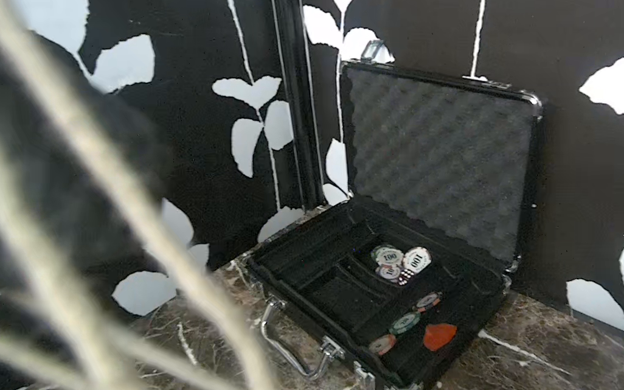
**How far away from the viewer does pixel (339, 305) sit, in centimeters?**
approx. 51.3 centimeters

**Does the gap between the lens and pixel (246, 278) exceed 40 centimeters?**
yes

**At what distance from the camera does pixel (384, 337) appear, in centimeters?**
approx. 44.7 centimeters

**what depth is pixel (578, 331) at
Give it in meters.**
approx. 0.431 meters

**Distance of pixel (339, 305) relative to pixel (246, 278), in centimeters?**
approx. 15.3 centimeters

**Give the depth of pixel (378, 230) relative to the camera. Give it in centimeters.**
approx. 61.8 centimeters

